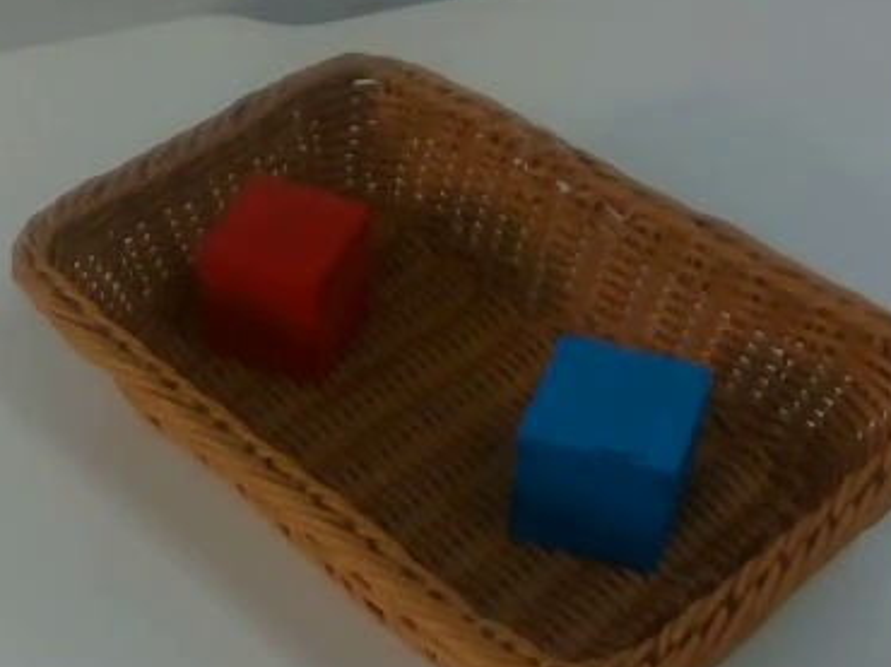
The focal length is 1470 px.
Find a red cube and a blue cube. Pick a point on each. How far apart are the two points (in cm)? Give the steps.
Red cube: at (285, 263), depth: about 52.5 cm
Blue cube: at (610, 425), depth: about 46.1 cm
Gap across the image: about 11.7 cm
Depth gap = 52.5 - 46.1 = 6.4 cm
Distance = sqrt(gap across the image^2 + depth gap^2) = sqrt(11.7^2 + 6.4^2) = 13.3 cm
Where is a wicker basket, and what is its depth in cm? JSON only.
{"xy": [514, 244], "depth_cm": 57.4}
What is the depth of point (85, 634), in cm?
49.9
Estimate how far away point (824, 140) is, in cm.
65.2
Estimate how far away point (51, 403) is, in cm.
57.3
